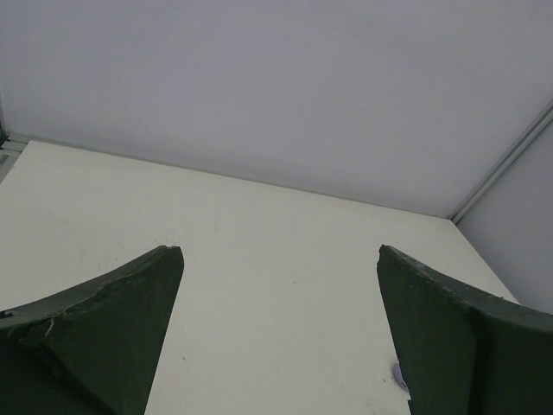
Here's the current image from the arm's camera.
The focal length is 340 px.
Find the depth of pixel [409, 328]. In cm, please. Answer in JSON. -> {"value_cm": 11.0}
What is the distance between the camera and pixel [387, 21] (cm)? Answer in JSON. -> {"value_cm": 63.9}
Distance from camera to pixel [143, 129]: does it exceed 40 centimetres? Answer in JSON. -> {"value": true}
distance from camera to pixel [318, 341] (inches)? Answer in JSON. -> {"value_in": 20.7}
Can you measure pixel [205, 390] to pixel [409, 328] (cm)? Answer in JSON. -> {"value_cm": 37.6}
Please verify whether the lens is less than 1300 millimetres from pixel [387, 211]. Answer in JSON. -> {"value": true}
